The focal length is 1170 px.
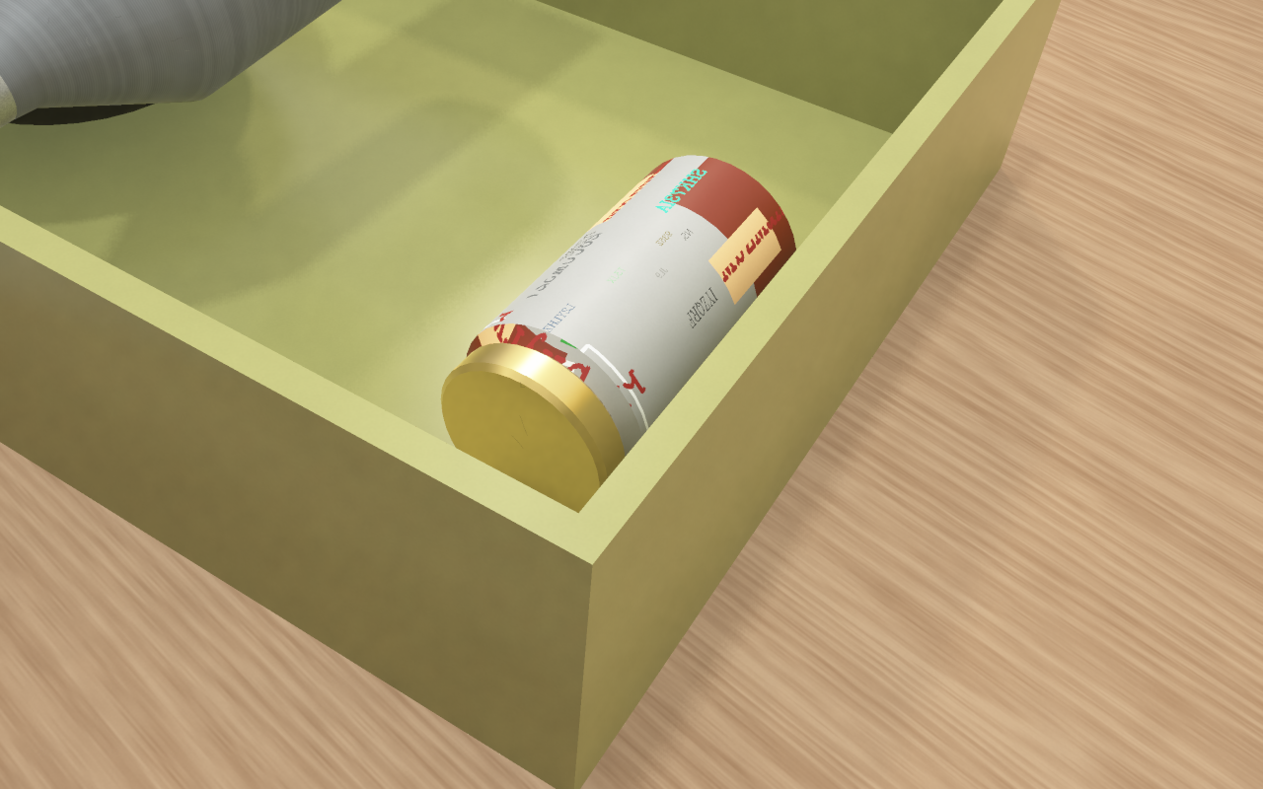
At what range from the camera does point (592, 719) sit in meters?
0.328

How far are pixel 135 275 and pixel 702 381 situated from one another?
0.969 ft

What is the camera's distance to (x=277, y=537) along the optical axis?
1.140 ft

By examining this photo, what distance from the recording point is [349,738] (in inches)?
14.10

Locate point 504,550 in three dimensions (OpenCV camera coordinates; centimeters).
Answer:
(-3.0, 3.7, 28.1)

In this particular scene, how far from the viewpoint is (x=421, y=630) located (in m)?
0.334

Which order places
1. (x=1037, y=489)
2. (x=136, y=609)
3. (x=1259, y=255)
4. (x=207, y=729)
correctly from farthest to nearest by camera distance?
(x=1259, y=255), (x=1037, y=489), (x=136, y=609), (x=207, y=729)

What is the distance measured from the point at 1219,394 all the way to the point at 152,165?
0.484m

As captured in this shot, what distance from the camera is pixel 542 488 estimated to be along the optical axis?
399mm

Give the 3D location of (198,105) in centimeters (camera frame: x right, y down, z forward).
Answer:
(-21.4, -14.3, 57.9)

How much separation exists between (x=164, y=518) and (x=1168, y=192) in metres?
0.495

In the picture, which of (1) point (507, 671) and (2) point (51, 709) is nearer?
(1) point (507, 671)

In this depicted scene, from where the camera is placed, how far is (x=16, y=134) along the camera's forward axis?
55.2 centimetres

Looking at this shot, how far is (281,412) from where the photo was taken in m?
0.298

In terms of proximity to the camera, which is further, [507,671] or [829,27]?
[829,27]

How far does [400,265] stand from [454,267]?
0.023m

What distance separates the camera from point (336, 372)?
460 mm
